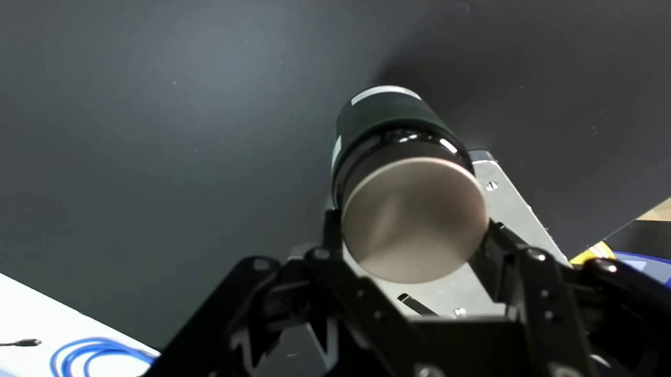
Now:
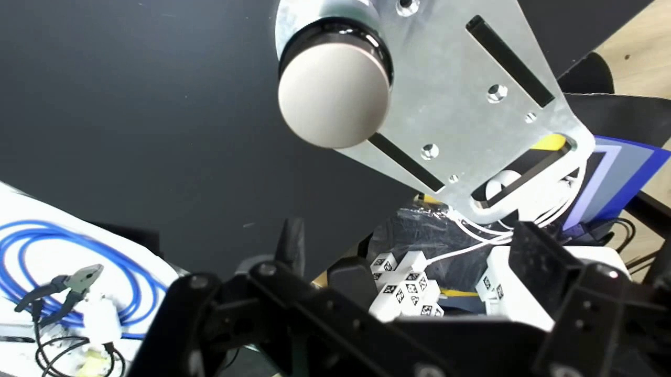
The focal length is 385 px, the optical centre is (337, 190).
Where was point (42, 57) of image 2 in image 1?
[130, 231]
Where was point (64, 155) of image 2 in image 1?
[137, 297]
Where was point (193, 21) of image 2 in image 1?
[258, 210]
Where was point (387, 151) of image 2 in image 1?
[421, 312]
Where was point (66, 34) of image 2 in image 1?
[153, 216]
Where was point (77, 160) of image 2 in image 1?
[147, 301]
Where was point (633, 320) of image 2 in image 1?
on the gripper
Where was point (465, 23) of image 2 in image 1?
hidden
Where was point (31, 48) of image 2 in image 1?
[123, 224]
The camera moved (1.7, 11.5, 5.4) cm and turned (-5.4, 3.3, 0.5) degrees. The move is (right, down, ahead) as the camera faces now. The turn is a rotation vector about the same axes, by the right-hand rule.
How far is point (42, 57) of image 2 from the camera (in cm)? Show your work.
Match in image 1: (130, 231)
Lens distortion: small
With the camera's turn undone = (130, 231) rotated by (5.4, -3.3, -0.5) degrees = (102, 197)
Disparity in y = 197 - 57 = 140 px
Pixels from centre = 197 - 190 = 7 px
Depth = (focal length * move down - pixels from centre * move ahead) / disparity = (385 * 11.5 - 7 * 5.4) / 140 = (4427.5 - 37.8) / 140 = 4389.7 / 140 = 31.4 cm
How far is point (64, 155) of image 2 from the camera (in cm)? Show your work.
Match in image 1: (137, 297)
Lens distortion: small
With the camera's turn undone = (137, 297) rotated by (5.4, -3.3, -0.5) degrees = (114, 263)
Disparity in y = 263 - 155 = 108 px
Pixels from centre = 263 - 190 = 73 px
Depth = (focal length * move down - pixels from centre * move ahead) / disparity = (385 * 11.5 - 73 * 5.4) / 108 = (4427.5 - 394.2) / 108 = 4033.3 / 108 = 37.3 cm
